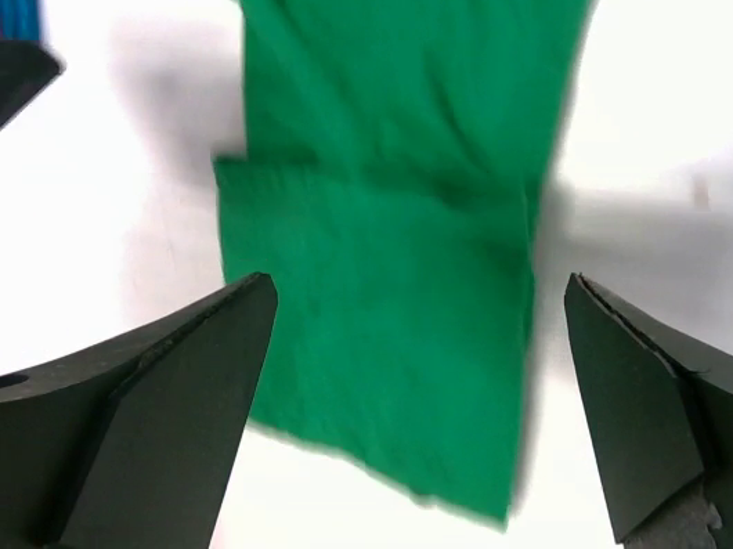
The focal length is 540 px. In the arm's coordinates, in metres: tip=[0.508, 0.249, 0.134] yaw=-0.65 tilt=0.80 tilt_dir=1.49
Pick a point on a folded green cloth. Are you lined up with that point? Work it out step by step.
Folded green cloth: pixel (401, 231)
Going straight down, the gripper lands at: (552, 211)
Offset right in the picture ≈ -0.076 m
Offset up in the picture ≈ -0.017 m
Picture right, in the arm's axes = (cos(yaw), sin(yaw)) = (cos(-0.65), sin(-0.65)) = (0.796, -0.605)
Picture up, in the arm's axes = (-sin(yaw), cos(yaw)) = (0.605, 0.796)
Move = offset right × picture right + offset up × picture up = -0.076 × (0.796, -0.605) + (-0.017) × (0.605, 0.796) = (-0.071, 0.032) m
Goal = tip + move = (0.508, 0.249) + (-0.071, 0.032) = (0.437, 0.281) m
Length of the move = √((-0.071)² + 0.032²) = 0.078 m
Lined up (within 0.02 m)? 0.078 ≥ 0.02, so no
